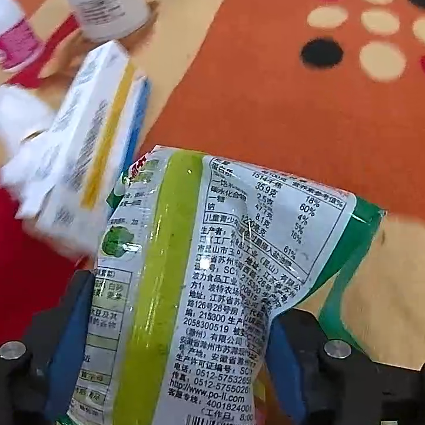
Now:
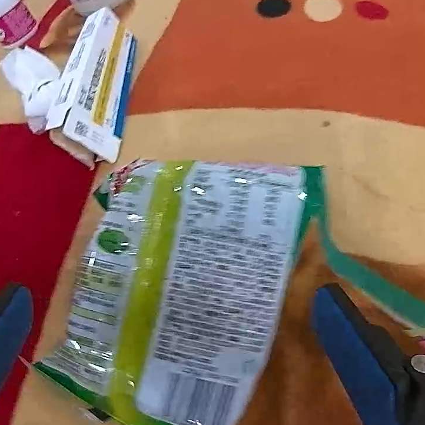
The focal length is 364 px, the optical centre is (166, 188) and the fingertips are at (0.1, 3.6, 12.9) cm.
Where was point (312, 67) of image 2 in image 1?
[369, 148]
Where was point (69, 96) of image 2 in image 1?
[52, 169]
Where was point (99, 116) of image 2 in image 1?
[90, 195]
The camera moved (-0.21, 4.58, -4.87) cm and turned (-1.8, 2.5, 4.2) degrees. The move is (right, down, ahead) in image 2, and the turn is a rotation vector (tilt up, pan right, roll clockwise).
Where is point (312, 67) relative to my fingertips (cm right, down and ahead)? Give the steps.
Match in image 1: (369, 148)
Lens distortion: too large to triangulate
Estimated depth ≈ 21.3 cm
Right of the camera ≈ 9.5 cm
Down from the camera ≈ -7.8 cm
Offset = (right, down, depth) − fingertips = (9.5, -7.8, 21.3) − (0.1, 3.6, 12.9) = (9.4, -11.4, 8.4) cm
Would the fingertips close on that exact spot? no
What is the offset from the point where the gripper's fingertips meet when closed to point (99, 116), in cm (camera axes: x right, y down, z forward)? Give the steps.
Match in image 1: (90, 195)
Lens distortion: small
With the camera's turn undone = (90, 195) rotated by (1.8, -2.5, -4.2) degrees = (74, 190)
Parallax in y = 190 − 116 = 74 px
Pixels from centre = 190 − 188 = 2 px
Depth = (focal length × move down − pixels from centre × move ahead) / parallax = (364 × 4.58 − 2 × (-4.87)) / 74 = (1667.12 − (-9.74)) / 74 = 1676.86 / 74 = 22.7 cm
Right of the camera ≈ -4.3 cm
Down from the camera ≈ -4.6 cm
Offset = (right, down, depth) − fingertips = (-4.3, -4.6, 22.7) − (0.1, 3.6, 12.9) = (-4.4, -8.2, 9.8) cm
Would the fingertips close on that exact spot? no
